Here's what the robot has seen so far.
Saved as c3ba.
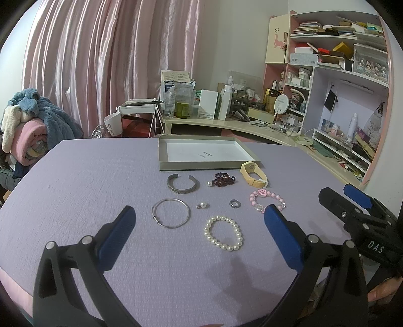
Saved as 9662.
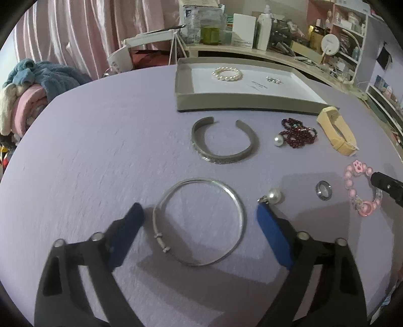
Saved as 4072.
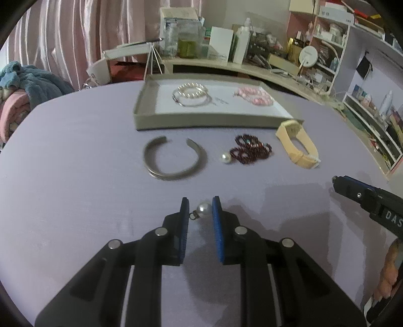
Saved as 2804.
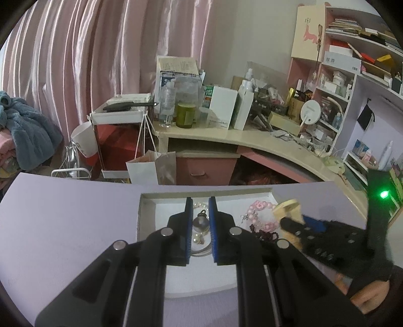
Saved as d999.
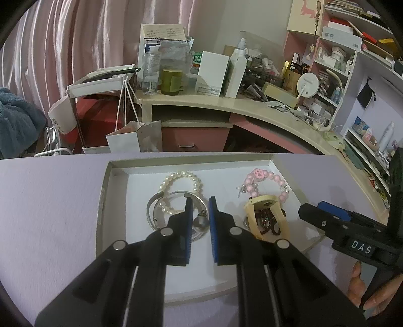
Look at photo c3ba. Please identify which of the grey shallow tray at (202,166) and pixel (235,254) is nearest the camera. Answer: Out of the grey shallow tray at (202,166) and pixel (235,254), closest to the camera is pixel (235,254).
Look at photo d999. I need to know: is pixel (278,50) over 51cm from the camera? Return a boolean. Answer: True
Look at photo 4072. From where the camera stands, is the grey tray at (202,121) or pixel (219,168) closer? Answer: Between the grey tray at (202,121) and pixel (219,168), the one closer to the camera is pixel (219,168).
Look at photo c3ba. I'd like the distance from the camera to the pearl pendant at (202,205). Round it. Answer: Along the camera's viewing axis, the pearl pendant at (202,205) is 29cm out.
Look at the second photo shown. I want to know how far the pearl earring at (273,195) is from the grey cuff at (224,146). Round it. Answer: Measured in 3D, the distance from the pearl earring at (273,195) to the grey cuff at (224,146) is 7cm.
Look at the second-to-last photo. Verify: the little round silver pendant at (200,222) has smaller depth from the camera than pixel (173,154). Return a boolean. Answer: True
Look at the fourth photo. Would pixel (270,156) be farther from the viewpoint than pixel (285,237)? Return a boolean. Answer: True
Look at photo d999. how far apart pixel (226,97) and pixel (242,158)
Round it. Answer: The straight-line distance between pixel (226,97) and pixel (242,158) is 47cm.
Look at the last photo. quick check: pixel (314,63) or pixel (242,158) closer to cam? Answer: When pixel (314,63) and pixel (242,158) are compared by distance to the camera, the closer is pixel (242,158).
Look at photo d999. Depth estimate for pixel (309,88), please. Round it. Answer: Seen from the camera, pixel (309,88) lies at a depth of 66cm.
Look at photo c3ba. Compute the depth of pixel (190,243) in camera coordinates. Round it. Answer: The scene depth at pixel (190,243) is 22cm.
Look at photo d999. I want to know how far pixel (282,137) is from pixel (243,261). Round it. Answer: The vector from pixel (282,137) to pixel (243,261) has a length of 64cm.
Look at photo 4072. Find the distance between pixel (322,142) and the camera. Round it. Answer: From the look of it, pixel (322,142) is 26cm from the camera.
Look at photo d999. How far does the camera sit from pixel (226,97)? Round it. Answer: The range from the camera to pixel (226,97) is 65cm.
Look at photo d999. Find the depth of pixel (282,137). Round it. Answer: Pixel (282,137) appears at a camera distance of 59cm.
